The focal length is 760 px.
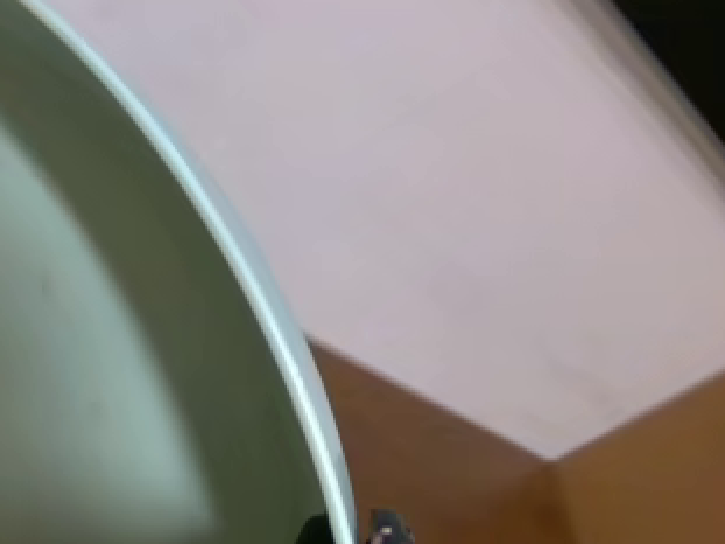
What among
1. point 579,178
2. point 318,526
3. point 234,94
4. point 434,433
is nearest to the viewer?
point 318,526

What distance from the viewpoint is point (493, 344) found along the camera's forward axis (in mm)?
785

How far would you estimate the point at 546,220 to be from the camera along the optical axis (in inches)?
26.27

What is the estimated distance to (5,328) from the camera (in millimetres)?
125

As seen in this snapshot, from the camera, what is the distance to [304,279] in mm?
677

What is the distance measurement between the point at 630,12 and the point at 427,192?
20.2cm

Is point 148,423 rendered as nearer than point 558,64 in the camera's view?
Yes

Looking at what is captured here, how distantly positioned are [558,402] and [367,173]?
431mm

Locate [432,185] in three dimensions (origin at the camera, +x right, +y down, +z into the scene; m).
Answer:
(0.056, -0.069, 0.619)

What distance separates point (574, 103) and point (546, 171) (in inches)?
2.52

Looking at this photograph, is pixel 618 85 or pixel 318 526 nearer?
pixel 318 526

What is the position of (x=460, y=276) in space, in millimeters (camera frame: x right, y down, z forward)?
(90, 5, 702)

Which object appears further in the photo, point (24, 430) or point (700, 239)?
point (700, 239)

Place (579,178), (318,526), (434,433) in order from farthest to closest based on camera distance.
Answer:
(434,433)
(579,178)
(318,526)

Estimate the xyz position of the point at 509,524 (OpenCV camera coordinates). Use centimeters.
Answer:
(16.4, 28.1, 84.1)

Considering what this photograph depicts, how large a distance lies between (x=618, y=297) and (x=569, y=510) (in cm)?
35.2

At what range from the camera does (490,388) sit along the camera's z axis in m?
0.848

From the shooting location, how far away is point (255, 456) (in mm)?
111

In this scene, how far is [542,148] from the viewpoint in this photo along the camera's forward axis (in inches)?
23.93

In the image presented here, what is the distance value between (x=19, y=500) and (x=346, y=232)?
0.522m

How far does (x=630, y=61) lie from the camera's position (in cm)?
56.9

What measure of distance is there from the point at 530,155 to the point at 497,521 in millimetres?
421

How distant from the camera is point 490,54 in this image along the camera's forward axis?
0.540 m
